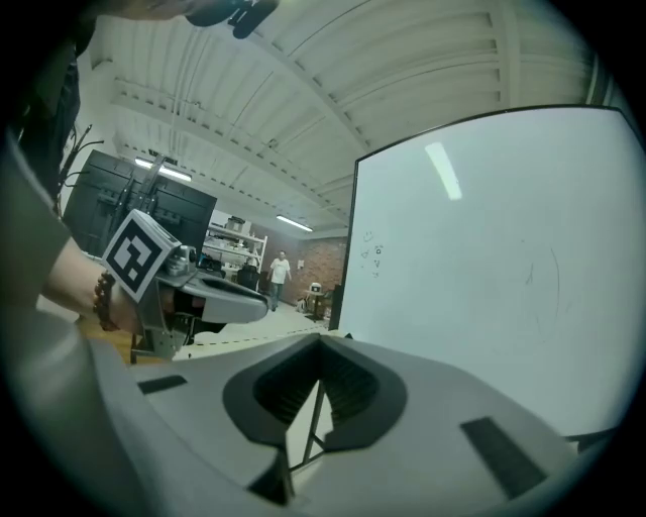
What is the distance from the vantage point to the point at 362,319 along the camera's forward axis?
466 mm

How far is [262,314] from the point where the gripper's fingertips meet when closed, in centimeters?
8.6

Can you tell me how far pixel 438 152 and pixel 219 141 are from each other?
2.73 metres

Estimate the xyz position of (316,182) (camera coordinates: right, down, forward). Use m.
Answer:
(-0.155, -1.446, 2.810)

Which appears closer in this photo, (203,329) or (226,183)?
(203,329)

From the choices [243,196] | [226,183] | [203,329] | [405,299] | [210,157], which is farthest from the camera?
[243,196]

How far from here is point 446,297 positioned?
0.999 feet

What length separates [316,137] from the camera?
175.3 centimetres

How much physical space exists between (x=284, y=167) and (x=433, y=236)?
9.074ft

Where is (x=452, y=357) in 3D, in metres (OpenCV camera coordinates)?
(0.300, 0.239, 0.254)

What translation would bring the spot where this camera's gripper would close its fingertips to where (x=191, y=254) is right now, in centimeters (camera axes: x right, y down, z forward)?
(-16.6, -5.5, 5.5)

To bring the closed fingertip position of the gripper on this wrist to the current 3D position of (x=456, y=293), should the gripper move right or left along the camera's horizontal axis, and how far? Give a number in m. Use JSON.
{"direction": "right", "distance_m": 0.319}

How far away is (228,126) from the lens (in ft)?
5.05

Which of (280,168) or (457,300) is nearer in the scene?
(457,300)

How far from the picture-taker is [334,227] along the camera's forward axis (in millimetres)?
4545

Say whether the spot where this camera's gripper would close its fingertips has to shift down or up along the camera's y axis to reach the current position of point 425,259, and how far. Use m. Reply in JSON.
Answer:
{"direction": "up", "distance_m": 0.045}

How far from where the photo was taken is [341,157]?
2.06 meters

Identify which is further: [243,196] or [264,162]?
[243,196]

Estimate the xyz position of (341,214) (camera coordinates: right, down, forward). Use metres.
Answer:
(0.461, -1.109, 3.972)

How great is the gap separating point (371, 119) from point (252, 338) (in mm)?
3462

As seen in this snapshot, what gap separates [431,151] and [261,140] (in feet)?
7.76

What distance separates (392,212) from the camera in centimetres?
46.7

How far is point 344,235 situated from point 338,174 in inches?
79.54

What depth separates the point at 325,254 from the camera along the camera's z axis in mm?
4416

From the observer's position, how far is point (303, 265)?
476.3 centimetres

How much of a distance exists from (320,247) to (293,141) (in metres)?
3.06

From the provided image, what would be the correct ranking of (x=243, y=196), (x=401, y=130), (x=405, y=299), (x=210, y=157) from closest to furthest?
(x=405, y=299) → (x=401, y=130) → (x=210, y=157) → (x=243, y=196)
